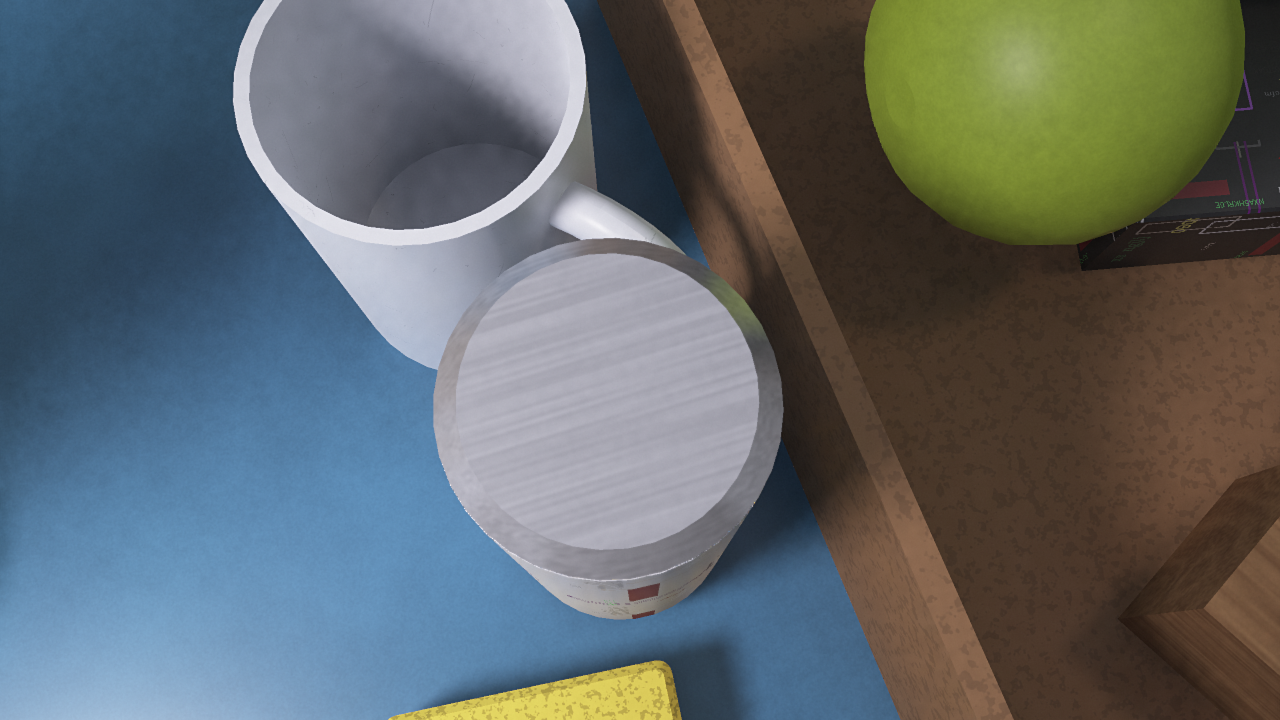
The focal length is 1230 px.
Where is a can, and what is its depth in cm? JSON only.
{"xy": [609, 420], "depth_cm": 18.1}
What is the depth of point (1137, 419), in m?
0.314
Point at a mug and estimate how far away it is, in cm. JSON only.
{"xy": [425, 147], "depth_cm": 32.7}
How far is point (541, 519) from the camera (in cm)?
17.7
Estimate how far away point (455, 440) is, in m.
0.181
